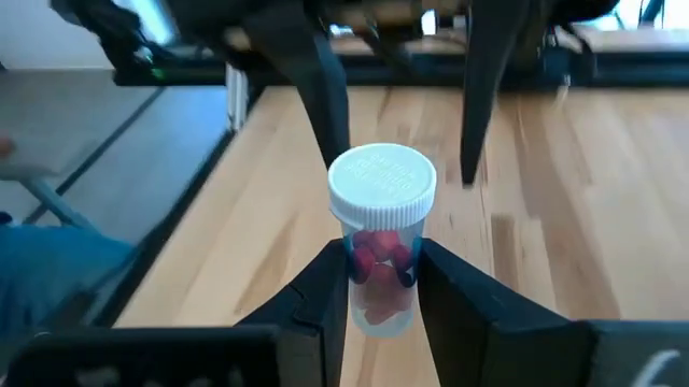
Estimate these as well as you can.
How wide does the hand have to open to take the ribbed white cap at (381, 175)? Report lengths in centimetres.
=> 2.5 centimetres
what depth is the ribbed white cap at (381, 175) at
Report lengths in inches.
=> 3.4 inches
